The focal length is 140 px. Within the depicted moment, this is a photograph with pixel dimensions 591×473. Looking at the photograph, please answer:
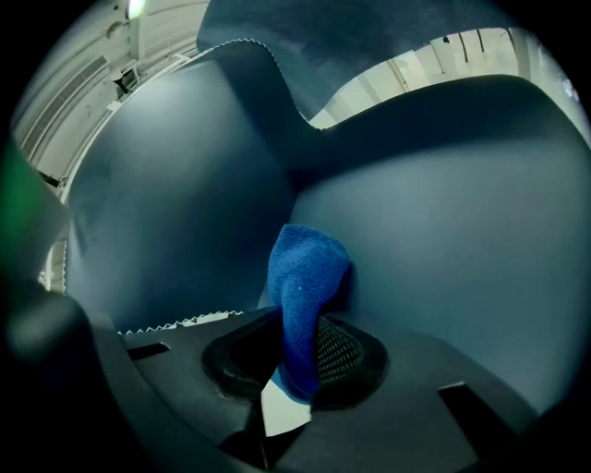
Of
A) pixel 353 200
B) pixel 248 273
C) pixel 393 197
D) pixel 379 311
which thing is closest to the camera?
pixel 379 311

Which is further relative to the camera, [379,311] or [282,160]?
[282,160]

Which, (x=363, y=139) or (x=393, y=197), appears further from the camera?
(x=363, y=139)

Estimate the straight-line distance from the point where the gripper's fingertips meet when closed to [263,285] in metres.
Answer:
0.098

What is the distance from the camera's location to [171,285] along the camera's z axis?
13.1cm

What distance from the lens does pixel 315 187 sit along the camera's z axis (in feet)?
0.634

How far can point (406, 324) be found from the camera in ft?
0.216

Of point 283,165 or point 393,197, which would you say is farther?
point 283,165

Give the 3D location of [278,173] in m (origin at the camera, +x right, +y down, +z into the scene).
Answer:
(-0.029, -0.097, 0.200)

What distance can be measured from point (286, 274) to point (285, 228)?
38 millimetres

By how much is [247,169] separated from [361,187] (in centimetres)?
14.9

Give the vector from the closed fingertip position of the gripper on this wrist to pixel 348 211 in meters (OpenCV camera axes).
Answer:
(0.059, -0.079, 0.029)

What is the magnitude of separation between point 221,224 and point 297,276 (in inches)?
4.99

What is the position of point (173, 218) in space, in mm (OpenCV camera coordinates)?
(-147, -22, 132)

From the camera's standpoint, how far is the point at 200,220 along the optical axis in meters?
0.151

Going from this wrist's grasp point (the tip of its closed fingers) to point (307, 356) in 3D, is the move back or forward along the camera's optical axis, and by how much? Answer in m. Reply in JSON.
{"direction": "back", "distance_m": 0.028}

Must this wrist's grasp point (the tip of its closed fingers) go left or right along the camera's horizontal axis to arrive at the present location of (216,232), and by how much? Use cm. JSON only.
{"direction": "left", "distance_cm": 9.5}

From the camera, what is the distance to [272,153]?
0.634ft

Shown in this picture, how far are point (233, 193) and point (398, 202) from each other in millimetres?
184

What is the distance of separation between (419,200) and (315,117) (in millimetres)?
285

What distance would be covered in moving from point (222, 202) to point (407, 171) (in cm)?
20.6

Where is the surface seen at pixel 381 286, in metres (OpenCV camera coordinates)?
(0.061, 0.036, 0.088)

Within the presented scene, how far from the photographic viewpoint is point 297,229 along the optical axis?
11.3cm

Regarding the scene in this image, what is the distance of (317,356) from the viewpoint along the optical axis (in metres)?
0.081

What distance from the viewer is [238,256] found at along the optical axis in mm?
176

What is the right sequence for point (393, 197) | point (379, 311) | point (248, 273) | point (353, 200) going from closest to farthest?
point (379, 311) < point (393, 197) < point (353, 200) < point (248, 273)

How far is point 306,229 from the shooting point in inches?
4.39
